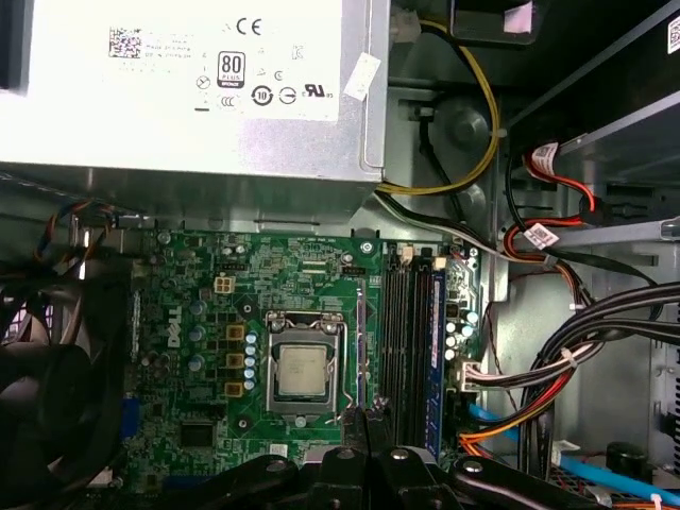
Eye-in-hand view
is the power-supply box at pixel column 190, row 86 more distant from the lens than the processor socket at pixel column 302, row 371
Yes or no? no
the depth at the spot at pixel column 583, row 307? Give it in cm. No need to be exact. 24 centimetres from the camera.
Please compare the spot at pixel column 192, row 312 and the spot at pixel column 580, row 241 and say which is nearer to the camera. The spot at pixel column 580, row 241, it seems.
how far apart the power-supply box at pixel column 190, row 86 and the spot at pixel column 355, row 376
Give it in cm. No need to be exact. My estimate is 20 centimetres.
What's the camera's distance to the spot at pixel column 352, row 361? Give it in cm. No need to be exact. It's 28 centimetres away.
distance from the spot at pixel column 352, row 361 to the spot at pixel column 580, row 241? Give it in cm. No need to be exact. Estimated: 15 centimetres.
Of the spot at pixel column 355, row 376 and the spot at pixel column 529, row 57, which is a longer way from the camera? I think the spot at pixel column 355, row 376.
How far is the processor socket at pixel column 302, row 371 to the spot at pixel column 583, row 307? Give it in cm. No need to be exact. Just about 17 centimetres.
